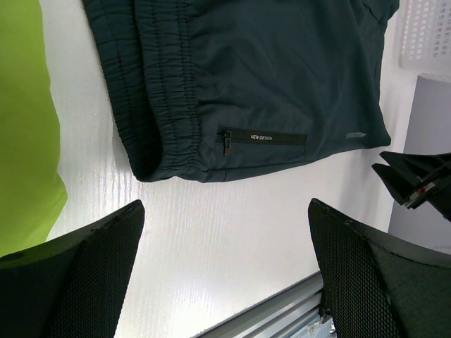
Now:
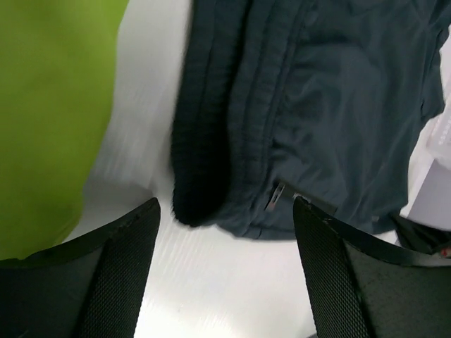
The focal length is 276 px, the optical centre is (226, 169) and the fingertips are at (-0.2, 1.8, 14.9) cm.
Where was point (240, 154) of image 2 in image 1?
[166, 119]
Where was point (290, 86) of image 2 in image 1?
[194, 55]
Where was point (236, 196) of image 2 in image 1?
[171, 151]
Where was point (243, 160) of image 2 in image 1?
[170, 122]
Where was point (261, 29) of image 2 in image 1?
[149, 22]
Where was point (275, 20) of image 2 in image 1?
[159, 10]
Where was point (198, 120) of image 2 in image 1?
[131, 106]
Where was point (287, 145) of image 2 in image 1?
[214, 100]
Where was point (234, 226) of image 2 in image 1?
[191, 174]
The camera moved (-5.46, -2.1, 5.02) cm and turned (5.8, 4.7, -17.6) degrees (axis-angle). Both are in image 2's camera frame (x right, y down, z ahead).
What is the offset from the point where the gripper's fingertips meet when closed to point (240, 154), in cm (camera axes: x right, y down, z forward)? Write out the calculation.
Match in image 1: (166, 119)
Lens distortion: small
With the camera's turn undone = (166, 119) rotated by (-5.8, -4.7, 17.6) degrees = (157, 127)
Disparity in x = 157 - 240 = -83 px
Pixels from centre = 157 - 226 = -69 px
Depth = (focal length * move right - pixels from centre * move ahead) / disparity = (276 * (-5.46) - (-69) * 5.02) / (-83) = (-1506.96 - (-346.38)) / (-83) = -1160.58 / (-83) = 14.0 cm
Right of the camera = (x - centre x) * depth / focal length = (240 - 226) * 14.0 / 276 = 0.7 cm
Down from the camera = (y - centre y) * depth / focal length = (154 - 169) * 14.0 / 276 = -0.8 cm
Offset = (right, down, depth) - fingertips = (0.7, -0.8, 14.0) - (-0.2, 1.8, 14.9) = (0.9, -2.6, -0.9) cm
Between the fingers? no
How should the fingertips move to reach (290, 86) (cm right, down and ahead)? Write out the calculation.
Match in image 1: (194, 55)
Lens distortion: small
With the camera's turn undone = (194, 55) rotated by (-5.8, -4.7, 17.6) degrees = (204, 78)
Disparity in x = 204 - 290 = -86 px
Pixels from centre = 204 - 226 = -22 px
Depth = (focal length * move right - pixels from centre * move ahead) / disparity = (276 * (-5.46) - (-22) * 5.02) / (-86) = (-1506.96 - (-110.44)) / (-86) = -1396.52 / (-86) = 16.2 cm
Right of the camera = (x - centre x) * depth / focal length = (290 - 226) * 16.2 / 276 = 3.8 cm
Down from the camera = (y - centre y) * depth / focal length = (86 - 169) * 16.2 / 276 = -4.9 cm
Offset = (right, down, depth) - fingertips = (3.8, -4.9, 16.2) - (-0.2, 1.8, 14.9) = (4.0, -6.7, 1.3) cm
Between the fingers? no
